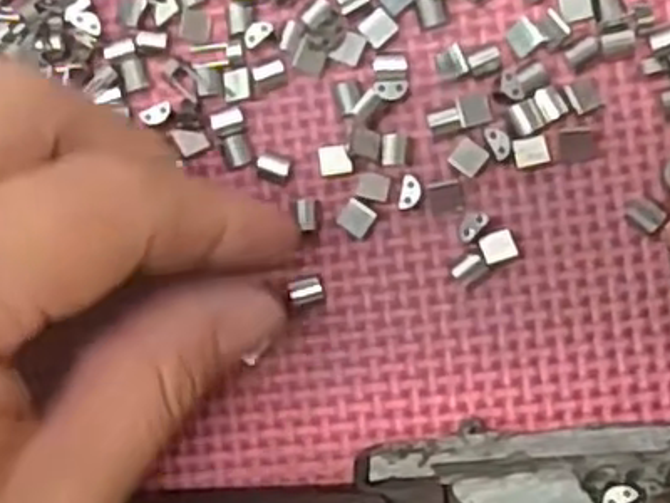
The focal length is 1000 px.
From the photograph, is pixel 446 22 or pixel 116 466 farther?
pixel 446 22

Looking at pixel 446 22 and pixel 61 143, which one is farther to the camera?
pixel 446 22

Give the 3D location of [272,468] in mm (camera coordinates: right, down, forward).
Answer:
(-13, 44, 203)

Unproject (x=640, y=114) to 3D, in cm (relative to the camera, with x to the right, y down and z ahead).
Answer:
(6.0, -2.7, 20.2)

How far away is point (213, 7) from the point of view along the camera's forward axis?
0.683 ft

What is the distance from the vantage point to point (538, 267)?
0.659ft

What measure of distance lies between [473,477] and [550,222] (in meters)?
0.05

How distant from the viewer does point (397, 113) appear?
20.6 centimetres

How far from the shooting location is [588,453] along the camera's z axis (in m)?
0.19

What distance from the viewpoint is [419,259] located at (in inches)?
7.99

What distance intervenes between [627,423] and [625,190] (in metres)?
0.04

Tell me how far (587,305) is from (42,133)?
109 mm

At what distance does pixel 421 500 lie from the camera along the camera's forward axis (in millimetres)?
188

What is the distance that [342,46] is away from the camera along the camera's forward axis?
20.4 centimetres

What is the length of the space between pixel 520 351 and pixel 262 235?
0.06 m

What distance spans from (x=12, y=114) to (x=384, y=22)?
8.2 cm

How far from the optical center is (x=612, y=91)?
7.98 inches

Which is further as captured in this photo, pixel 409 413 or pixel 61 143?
pixel 409 413

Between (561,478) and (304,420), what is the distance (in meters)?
0.05

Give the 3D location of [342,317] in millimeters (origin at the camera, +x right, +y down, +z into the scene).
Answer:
(1, 13, 203)

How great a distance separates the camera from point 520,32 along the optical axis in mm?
202
